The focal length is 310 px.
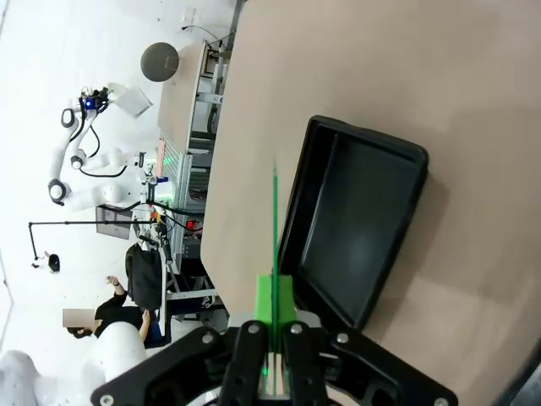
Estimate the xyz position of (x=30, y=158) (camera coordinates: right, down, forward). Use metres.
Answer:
(-2.333, -0.518, 2.254)

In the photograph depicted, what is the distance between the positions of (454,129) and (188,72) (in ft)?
5.090

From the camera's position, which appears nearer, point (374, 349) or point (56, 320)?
point (374, 349)

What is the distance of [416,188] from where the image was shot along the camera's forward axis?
192 millimetres

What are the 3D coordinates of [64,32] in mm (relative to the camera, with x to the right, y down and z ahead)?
(-1936, -1690, 2013)

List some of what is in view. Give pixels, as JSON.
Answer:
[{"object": "board", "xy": [275, 222]}]

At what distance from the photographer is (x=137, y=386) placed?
0.074m

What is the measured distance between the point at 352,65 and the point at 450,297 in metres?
0.232

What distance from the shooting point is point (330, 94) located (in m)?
0.307

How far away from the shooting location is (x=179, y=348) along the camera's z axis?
9.4 cm

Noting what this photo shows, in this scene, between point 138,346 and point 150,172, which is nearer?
point 138,346

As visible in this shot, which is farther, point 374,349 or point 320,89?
point 320,89

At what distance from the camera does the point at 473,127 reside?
6.72 inches

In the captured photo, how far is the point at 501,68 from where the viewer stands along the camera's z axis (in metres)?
0.144

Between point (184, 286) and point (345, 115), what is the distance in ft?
6.356

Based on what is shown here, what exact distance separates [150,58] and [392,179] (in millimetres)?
1750

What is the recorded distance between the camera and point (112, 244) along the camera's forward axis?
9.475 ft

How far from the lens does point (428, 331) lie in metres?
0.201
